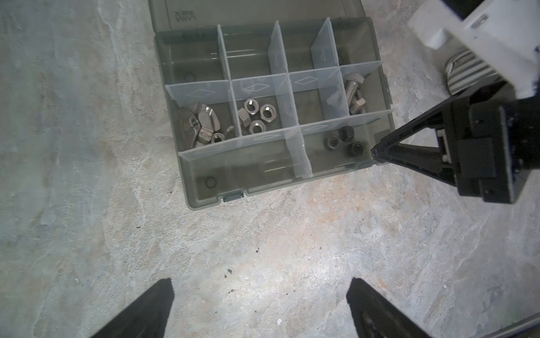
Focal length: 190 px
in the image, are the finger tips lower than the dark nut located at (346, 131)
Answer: Yes.
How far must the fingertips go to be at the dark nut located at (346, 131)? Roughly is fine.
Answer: The distance from the fingertips to the dark nut located at (346, 131) is 265 mm.
